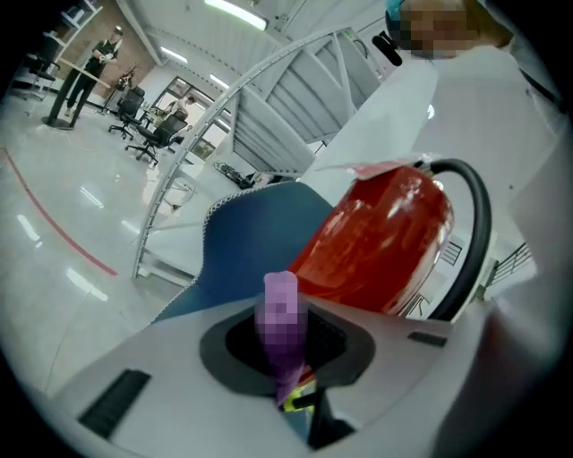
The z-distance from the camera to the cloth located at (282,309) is 3.3in.
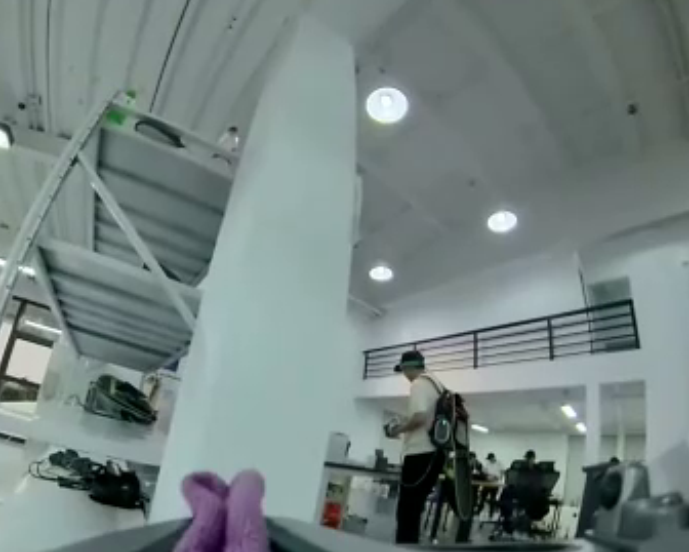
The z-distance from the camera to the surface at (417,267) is 278.1in.
